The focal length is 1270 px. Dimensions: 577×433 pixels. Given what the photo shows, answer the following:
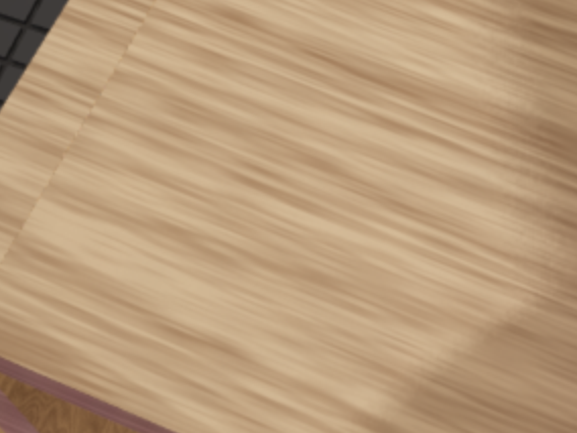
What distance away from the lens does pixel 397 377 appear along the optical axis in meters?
0.250

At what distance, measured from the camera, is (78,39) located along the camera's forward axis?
0.284m

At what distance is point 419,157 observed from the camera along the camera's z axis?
26.9 centimetres

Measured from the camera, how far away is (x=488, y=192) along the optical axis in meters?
0.265

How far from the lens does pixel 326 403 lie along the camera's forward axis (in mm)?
248

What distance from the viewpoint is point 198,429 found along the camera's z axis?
247 millimetres
